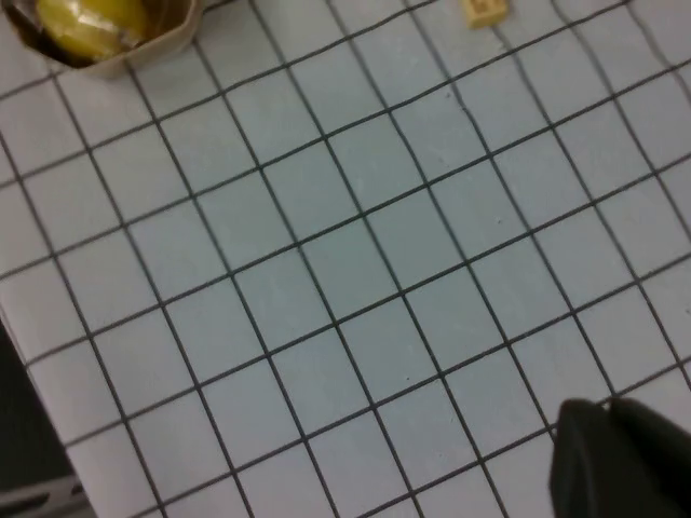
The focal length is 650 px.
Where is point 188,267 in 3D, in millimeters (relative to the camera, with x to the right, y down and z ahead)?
(-91, 0, 399)

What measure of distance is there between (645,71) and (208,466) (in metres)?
0.369

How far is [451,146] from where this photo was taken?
1.348ft

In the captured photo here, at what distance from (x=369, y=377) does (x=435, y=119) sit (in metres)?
0.167

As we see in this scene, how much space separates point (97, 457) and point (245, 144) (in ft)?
0.684

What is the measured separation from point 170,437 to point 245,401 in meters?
0.049

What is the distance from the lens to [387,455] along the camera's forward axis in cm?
38.7

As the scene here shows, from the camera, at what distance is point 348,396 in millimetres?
390

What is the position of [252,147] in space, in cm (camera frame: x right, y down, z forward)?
(-5.3, -7.5, 40.9)

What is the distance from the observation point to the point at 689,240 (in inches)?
16.17

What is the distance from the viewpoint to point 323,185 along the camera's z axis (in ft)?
1.334

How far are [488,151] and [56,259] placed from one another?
0.277m

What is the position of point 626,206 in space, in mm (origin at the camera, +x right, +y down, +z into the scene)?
(182, -38, 411)

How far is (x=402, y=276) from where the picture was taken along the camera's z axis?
40.0 cm

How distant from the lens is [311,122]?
0.412 metres

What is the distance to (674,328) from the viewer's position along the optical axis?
40.7 cm

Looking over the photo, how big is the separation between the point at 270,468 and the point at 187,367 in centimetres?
7.8

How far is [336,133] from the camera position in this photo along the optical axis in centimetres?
41.2
